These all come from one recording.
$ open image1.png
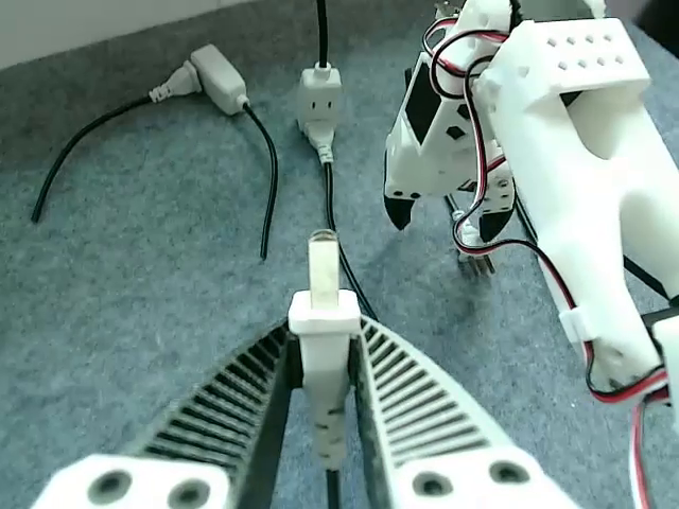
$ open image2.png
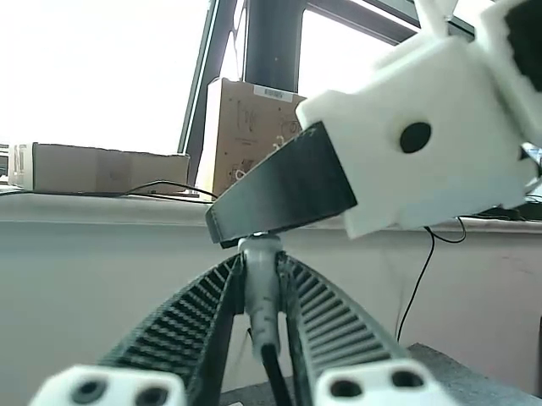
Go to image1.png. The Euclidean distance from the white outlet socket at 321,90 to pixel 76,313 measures 22 cm.
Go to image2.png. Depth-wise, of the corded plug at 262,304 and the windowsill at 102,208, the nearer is the corded plug.
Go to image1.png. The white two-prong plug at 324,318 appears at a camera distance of 11 cm.
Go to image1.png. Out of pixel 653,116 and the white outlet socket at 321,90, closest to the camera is the white outlet socket at 321,90.
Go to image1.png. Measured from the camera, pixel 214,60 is 37 cm away.
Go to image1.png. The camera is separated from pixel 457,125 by 22 cm.
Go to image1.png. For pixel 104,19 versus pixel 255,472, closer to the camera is pixel 255,472.
